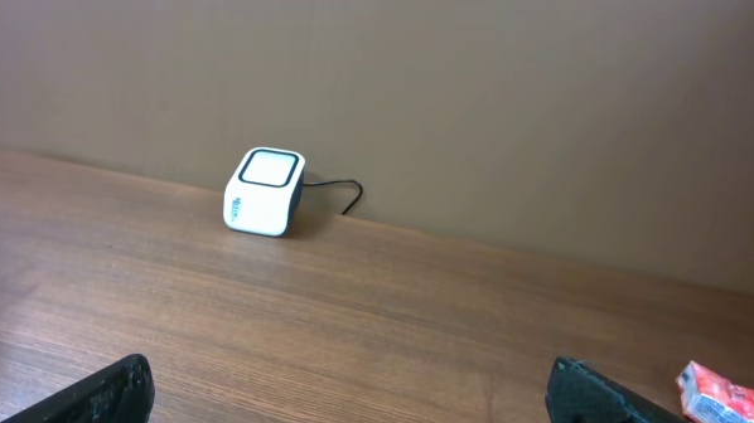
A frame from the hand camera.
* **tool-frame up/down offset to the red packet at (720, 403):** down by 193 mm
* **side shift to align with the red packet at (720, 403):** right by 295 mm
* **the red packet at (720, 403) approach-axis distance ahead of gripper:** 167 mm
